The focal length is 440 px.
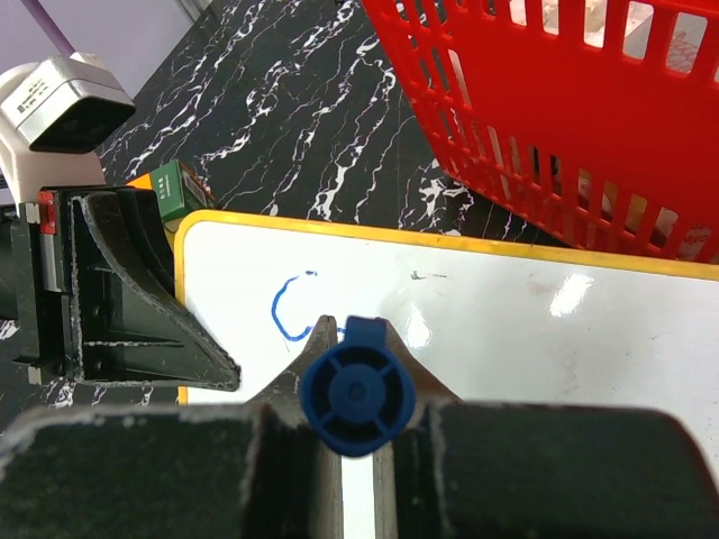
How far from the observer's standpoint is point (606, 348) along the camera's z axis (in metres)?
0.170

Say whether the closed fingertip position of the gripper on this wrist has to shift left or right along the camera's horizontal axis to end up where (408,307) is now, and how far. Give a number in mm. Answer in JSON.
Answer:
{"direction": "right", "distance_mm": 22}

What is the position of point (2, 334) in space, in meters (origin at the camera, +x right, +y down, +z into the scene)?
(-0.402, 0.066, 0.484)

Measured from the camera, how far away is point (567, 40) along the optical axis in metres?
0.171

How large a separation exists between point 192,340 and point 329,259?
0.286 ft

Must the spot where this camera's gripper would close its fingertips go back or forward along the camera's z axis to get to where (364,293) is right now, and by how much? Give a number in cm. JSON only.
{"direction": "forward", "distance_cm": 5.4}

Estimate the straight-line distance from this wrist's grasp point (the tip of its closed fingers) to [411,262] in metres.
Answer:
0.054

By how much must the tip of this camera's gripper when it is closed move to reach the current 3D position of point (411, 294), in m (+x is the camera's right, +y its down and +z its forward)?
(0.023, -0.010, 0.046)

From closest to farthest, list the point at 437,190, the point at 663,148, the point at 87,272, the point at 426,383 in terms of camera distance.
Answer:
the point at 426,383, the point at 663,148, the point at 87,272, the point at 437,190

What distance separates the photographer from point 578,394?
7.00 inches

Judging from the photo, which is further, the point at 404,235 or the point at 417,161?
the point at 417,161

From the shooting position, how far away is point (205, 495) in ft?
0.102

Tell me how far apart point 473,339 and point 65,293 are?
199 mm

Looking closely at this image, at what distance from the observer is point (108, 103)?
0.211 meters

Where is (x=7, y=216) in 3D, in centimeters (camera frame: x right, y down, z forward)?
(-19.0, -3.1, 23.2)

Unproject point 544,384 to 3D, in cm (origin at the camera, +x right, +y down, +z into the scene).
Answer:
(7.5, 4.6, 18.2)

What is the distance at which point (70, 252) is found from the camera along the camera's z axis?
21.1 centimetres

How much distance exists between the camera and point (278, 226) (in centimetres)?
21.2

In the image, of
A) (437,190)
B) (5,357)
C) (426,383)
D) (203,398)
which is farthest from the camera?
(5,357)

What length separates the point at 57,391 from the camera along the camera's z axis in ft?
1.382

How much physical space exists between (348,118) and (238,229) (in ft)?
0.961

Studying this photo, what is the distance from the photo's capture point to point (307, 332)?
0.715 ft

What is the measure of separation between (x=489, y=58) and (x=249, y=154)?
340mm

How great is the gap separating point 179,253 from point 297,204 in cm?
21.4

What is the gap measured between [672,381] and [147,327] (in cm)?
23.8

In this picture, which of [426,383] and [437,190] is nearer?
[426,383]

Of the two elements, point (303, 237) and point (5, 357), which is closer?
point (303, 237)
